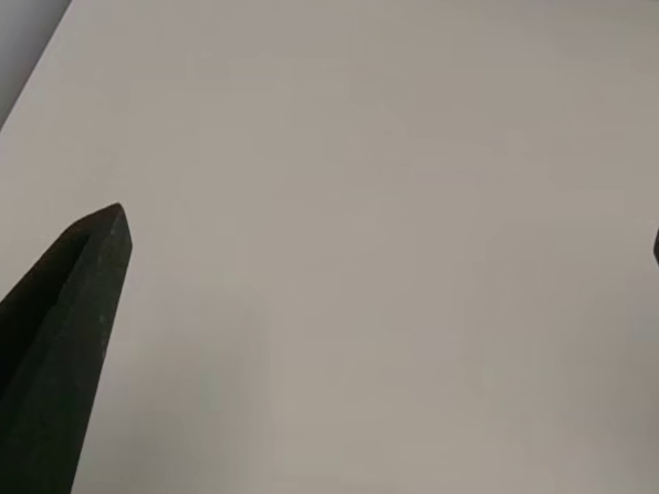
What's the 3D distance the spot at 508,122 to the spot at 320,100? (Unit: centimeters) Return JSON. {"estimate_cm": 10.8}
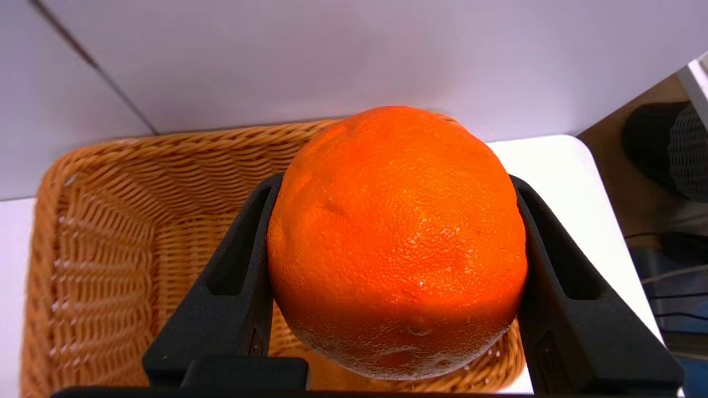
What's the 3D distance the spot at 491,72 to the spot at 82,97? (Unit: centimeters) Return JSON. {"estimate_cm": 25.3}
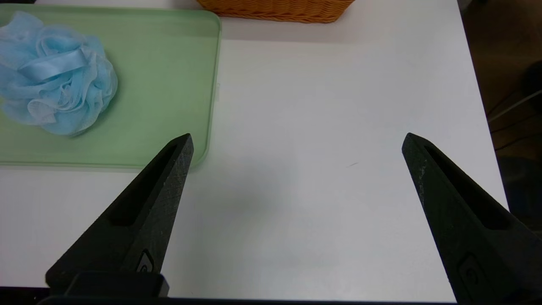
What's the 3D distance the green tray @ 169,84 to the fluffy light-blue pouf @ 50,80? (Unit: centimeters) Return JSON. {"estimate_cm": 14.3}
